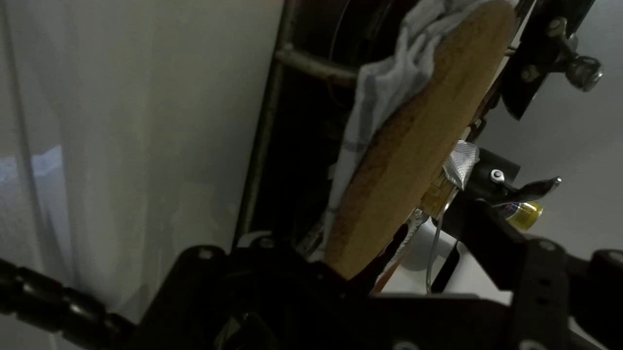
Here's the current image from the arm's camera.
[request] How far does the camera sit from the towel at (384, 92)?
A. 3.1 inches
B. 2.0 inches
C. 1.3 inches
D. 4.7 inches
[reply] D
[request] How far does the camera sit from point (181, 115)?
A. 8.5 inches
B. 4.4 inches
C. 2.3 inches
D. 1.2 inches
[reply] B
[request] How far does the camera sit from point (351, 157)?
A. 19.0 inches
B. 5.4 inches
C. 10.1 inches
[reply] B
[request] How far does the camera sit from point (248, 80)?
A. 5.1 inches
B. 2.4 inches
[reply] A
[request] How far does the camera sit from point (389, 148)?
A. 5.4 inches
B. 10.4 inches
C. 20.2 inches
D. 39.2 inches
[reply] A
